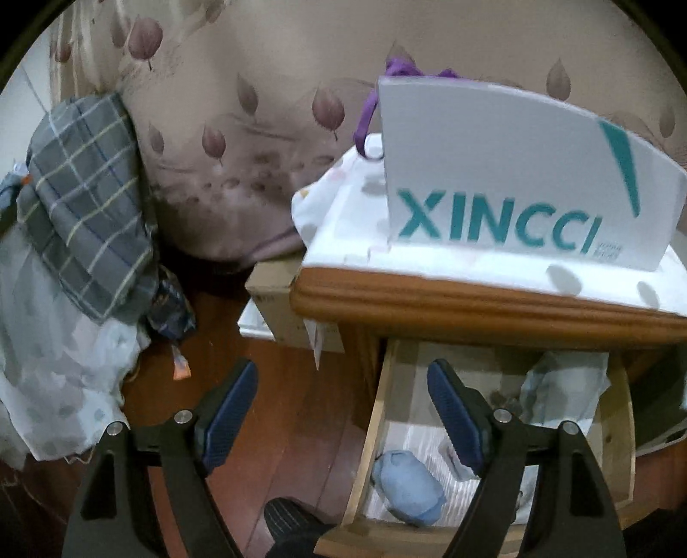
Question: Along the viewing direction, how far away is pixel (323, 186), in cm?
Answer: 44.0 centimeters

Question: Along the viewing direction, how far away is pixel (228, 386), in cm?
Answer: 8.4 centimeters

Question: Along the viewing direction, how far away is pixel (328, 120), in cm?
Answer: 42.1 centimeters

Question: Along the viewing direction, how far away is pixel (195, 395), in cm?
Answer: 63.8 centimeters

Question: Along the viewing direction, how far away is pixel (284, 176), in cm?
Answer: 51.7 centimeters

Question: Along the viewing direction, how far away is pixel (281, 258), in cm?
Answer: 61.1 centimeters

